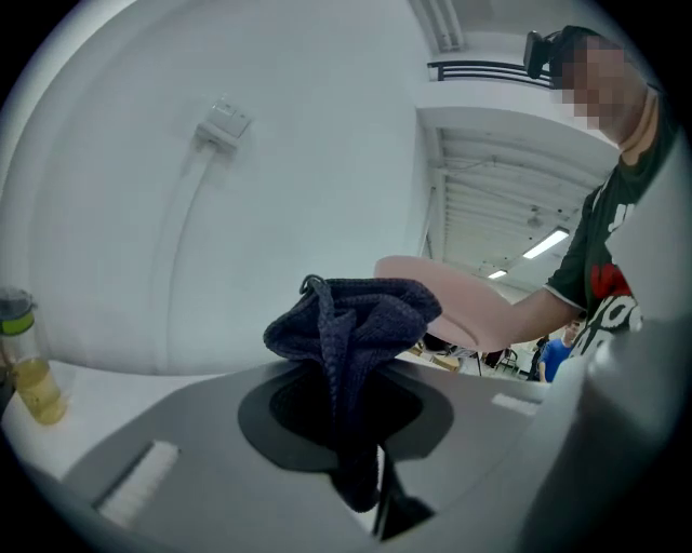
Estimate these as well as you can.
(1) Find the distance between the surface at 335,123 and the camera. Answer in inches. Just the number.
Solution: 16.4
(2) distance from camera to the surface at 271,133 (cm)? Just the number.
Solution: 29.2
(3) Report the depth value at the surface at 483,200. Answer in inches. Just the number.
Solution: 69.0
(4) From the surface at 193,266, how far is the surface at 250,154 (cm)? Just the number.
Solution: 26.1
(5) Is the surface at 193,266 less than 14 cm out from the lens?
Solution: No
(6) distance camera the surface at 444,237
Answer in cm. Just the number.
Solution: 344.1
